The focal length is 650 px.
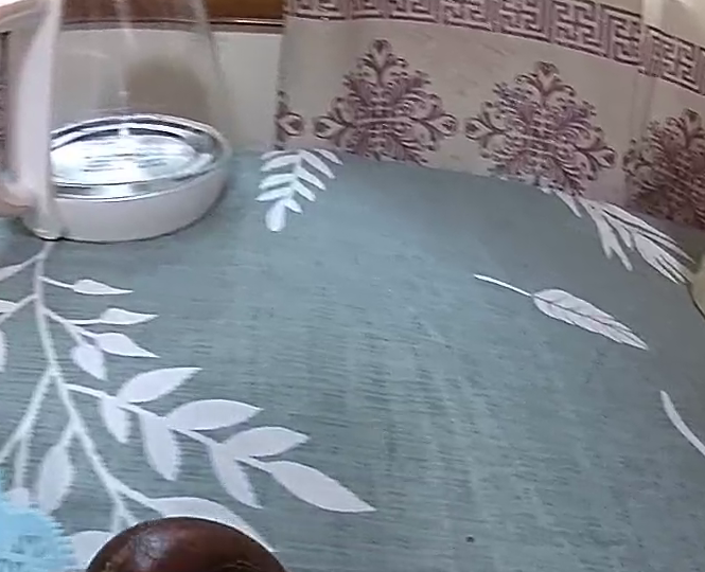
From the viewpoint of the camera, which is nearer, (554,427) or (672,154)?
(554,427)

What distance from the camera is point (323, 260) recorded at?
39.0 cm

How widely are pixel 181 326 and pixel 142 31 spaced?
0.20 m

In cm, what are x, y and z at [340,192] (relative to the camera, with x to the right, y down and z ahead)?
(-0.7, -7.0, 48.4)

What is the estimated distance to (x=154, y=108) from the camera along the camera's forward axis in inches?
16.69

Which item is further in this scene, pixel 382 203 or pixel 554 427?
pixel 382 203

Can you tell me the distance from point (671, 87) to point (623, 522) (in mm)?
520

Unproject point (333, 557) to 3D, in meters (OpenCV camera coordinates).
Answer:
(-0.004, 0.092, 0.211)

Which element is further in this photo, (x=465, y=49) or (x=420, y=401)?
(x=465, y=49)

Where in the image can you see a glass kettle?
[116,100]

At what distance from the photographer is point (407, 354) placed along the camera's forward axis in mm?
321

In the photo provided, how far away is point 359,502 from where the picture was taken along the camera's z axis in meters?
0.24

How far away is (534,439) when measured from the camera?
28.4cm

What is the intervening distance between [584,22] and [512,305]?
0.33 metres

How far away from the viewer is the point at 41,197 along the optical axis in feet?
1.19

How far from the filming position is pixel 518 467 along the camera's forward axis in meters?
0.27

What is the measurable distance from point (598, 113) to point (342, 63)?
24.2cm

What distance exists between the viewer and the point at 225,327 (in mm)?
316
